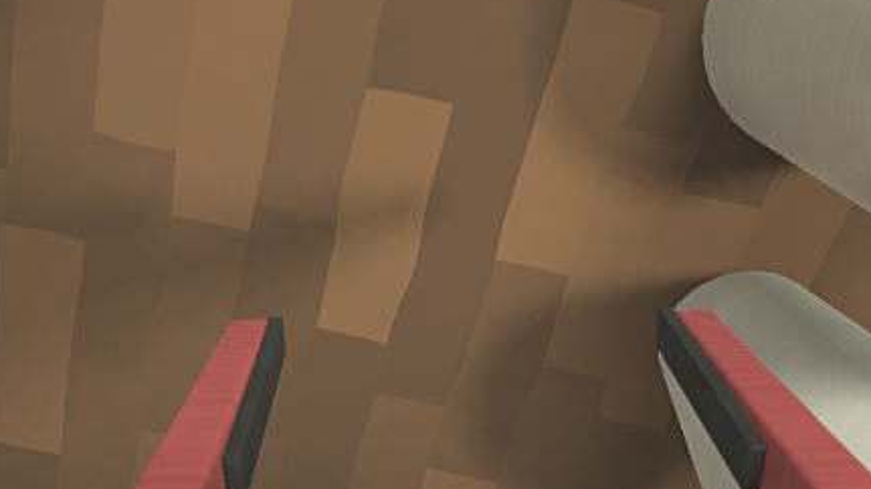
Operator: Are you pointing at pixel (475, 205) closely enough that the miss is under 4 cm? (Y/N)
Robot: Y
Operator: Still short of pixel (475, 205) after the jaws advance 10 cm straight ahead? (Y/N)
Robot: N
